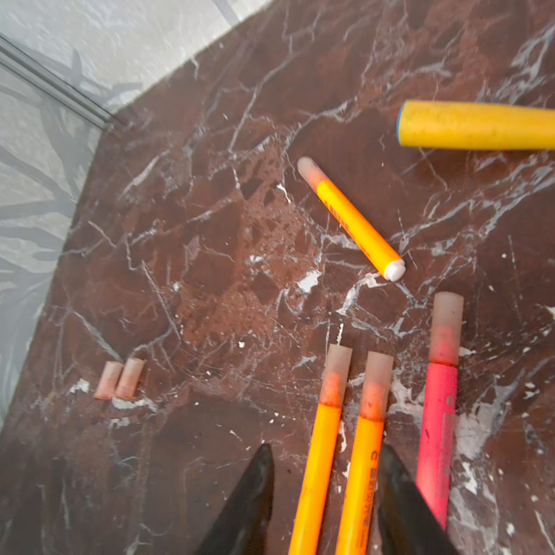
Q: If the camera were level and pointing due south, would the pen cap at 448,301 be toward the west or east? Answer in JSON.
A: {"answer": "west"}
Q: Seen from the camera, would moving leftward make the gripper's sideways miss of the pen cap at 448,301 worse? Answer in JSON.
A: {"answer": "yes"}
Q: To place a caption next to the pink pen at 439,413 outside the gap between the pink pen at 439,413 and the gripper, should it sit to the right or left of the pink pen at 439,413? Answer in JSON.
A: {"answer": "right"}
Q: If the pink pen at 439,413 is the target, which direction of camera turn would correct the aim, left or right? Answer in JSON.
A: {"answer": "right"}
